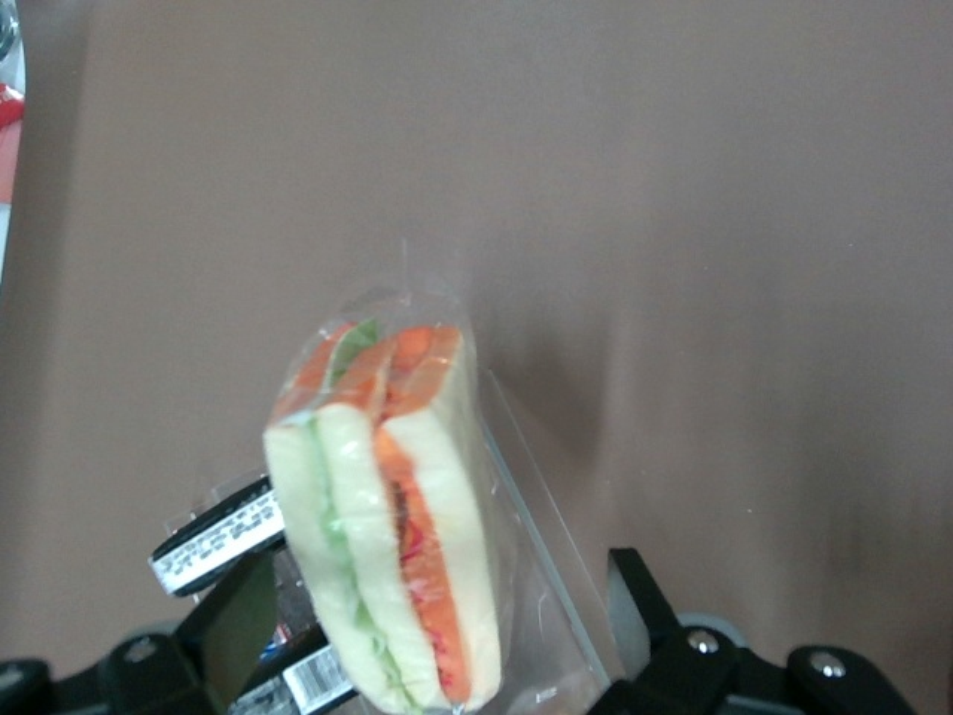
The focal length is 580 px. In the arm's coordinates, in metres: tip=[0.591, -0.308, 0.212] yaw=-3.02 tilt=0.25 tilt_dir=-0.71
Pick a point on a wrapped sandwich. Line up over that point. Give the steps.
Wrapped sandwich: at (395, 520)
Where the gripper would land: (447, 555)
Offset right in the image: about -0.005 m
Offset up in the image: about 0.015 m
Image right, in the arm's axes = (cos(yaw), sin(yaw)) = (cos(-3.02), sin(-3.02)) = (-0.993, -0.121)
Image up, in the arm's axes = (-sin(yaw), cos(yaw)) = (0.121, -0.993)
Move = offset right * image right + offset up * image up = -0.005 * (-0.993, -0.121) + 0.015 * (0.121, -0.993) = (0.007, -0.014) m
New position = tip + move = (0.591, -0.308) + (0.007, -0.014) = (0.598, -0.322) m
Length of the move = sqrt(0.007^2 + (-0.014)^2) = 0.016 m
Lined up to begin with (within 0.02 m)? 0.016 < 0.02, so yes
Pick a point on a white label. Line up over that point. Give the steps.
White label: at (224, 536)
Where the gripper would land: (447, 555)
Offset right in the image: about -0.118 m
Offset up in the image: about -0.017 m (as if seen from straight overhead; perspective puts the point's pixel above the landing spot)
Image right, in the arm's axes = (cos(yaw), sin(yaw)) = (cos(-3.02), sin(-3.02)) = (-0.993, -0.121)
Image up, in the arm's axes = (-sin(yaw), cos(yaw)) = (0.121, -0.993)
Move = offset right * image right + offset up * image up = -0.118 * (-0.993, -0.121) + (-0.017) * (0.121, -0.993) = (0.115, 0.031) m
New position = tip + move = (0.591, -0.308) + (0.115, 0.031) = (0.706, -0.277) m
Length of the move = sqrt(0.115^2 + 0.031^2) = 0.119 m
Lined up to begin with (within 0.02 m)? 0.119 >= 0.02, so no
